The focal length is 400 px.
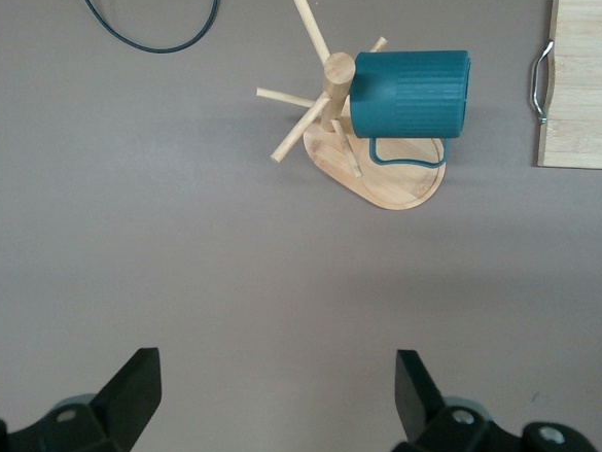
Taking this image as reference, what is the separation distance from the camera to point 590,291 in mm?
602

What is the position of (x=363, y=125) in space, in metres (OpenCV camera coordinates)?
(0.058, -0.093, 0.368)

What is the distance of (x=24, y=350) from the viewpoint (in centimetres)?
64.1

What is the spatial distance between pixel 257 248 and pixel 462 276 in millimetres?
316

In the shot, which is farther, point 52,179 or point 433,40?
point 52,179

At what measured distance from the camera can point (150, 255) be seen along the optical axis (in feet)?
2.034

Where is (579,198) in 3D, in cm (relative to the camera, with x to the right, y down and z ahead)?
(41.7, -4.2, 58.9)

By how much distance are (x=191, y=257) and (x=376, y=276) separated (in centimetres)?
28.5

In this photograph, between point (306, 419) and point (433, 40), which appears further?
point (306, 419)

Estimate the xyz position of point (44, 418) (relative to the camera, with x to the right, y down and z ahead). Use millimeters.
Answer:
(-68, 51, 105)

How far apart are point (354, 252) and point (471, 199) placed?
193 mm

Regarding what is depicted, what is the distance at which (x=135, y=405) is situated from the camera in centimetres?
13.0

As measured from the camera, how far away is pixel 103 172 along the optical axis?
611mm

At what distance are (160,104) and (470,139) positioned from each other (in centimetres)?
46.8

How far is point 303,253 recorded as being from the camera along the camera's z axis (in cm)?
61.2

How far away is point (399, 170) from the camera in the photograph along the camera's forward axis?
1.922 feet

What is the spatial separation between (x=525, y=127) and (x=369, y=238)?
0.281m

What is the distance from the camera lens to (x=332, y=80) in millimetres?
306

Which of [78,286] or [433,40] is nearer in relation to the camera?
[433,40]

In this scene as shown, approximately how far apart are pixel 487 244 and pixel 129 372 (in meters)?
0.579

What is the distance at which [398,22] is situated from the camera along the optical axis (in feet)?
1.888
